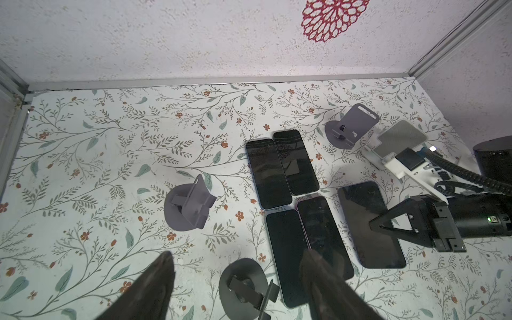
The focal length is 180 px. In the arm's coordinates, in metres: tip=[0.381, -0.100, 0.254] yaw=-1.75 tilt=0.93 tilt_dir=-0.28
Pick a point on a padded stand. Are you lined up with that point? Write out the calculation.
Padded stand: pixel (189, 200)
Where the gripper would land if it went straight down: (220, 256)
Error right in the picture ≈ -0.049 m
Error up in the picture ≈ 0.067 m
Picture right, in the arm's axes = (cos(yaw), sin(yaw)) = (cos(-1.75), sin(-1.75)) = (-0.178, -0.984)
Picture up, in the arm's axes = (-sin(yaw), cos(yaw)) = (0.984, -0.178)
Move = error right × picture right + error up × picture up = -0.049 × (-0.178, -0.984) + 0.067 × (0.984, -0.178) = (0.075, 0.036) m
New position = tip + move = (0.381, -0.100) + (0.075, 0.036) = (0.456, -0.064) m
Length of the move = √(0.075² + 0.036²) = 0.083 m
Lined up (within 0.02 m)? 0.083 ≥ 0.02, so no
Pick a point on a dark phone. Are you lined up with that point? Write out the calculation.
Dark phone: pixel (377, 248)
Where the gripper would land if it went straight down: (220, 256)
Error right in the picture ≈ 0.312 m
Error up in the picture ≈ 0.009 m
Picture right, in the arm's axes = (cos(yaw), sin(yaw)) = (cos(-1.75), sin(-1.75)) = (-0.178, -0.984)
Picture up, in the arm's axes = (-sin(yaw), cos(yaw)) = (0.984, -0.178)
Move = error right × picture right + error up × picture up = 0.312 × (-0.178, -0.984) + 0.009 × (0.984, -0.178) = (-0.047, -0.309) m
New position = tip + move = (0.381, -0.100) + (-0.047, -0.309) = (0.334, -0.409) m
Length of the move = √((-0.047)² + (-0.309)²) = 0.313 m
Lined up (within 0.02 m)? 0.313 ≥ 0.02, so no
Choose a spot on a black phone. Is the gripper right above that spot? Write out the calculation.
Black phone: pixel (301, 177)
Where the gripper would land if it went straight down: (220, 256)
Error right in the picture ≈ 0.173 m
Error up in the picture ≈ 0.144 m
Picture right, in the arm's axes = (cos(yaw), sin(yaw)) = (cos(-1.75), sin(-1.75)) = (-0.178, -0.984)
Picture up, in the arm's axes = (-sin(yaw), cos(yaw)) = (0.984, -0.178)
Move = error right × picture right + error up × picture up = 0.173 × (-0.178, -0.984) + 0.144 × (0.984, -0.178) = (0.111, -0.196) m
New position = tip + move = (0.381, -0.100) + (0.111, -0.196) = (0.492, -0.296) m
Length of the move = √(0.111² + (-0.196)²) = 0.225 m
Lined up (within 0.02 m)? 0.225 ≥ 0.02, so no
